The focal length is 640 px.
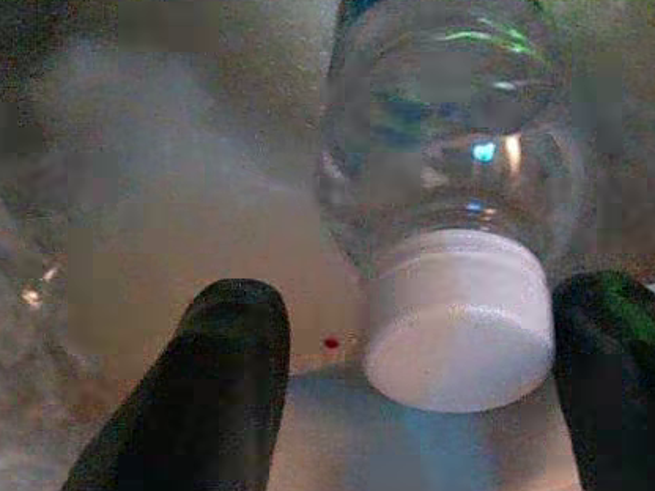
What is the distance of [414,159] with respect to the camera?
0.365 feet

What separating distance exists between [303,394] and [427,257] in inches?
1.52

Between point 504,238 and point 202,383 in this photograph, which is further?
point 504,238

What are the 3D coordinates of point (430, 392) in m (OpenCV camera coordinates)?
(0.016, 0.023, 0.098)

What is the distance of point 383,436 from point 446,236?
0.129 feet

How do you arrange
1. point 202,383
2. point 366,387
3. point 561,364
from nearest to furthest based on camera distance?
point 202,383 < point 561,364 < point 366,387

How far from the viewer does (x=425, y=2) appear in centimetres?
13.5

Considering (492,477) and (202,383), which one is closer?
(202,383)

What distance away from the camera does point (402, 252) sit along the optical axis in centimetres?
9.3

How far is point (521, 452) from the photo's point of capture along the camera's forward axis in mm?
106

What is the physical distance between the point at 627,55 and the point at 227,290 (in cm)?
21.5

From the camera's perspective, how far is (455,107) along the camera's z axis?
0.373 feet

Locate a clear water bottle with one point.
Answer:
[440, 167]

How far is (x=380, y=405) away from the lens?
0.367 ft

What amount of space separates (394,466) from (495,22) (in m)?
0.086

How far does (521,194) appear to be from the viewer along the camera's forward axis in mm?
105

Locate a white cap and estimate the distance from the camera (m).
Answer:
(455,324), 0.085 m

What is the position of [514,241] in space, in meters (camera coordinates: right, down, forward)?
(0.029, -0.001, 0.100)

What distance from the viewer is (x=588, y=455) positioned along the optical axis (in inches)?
3.24
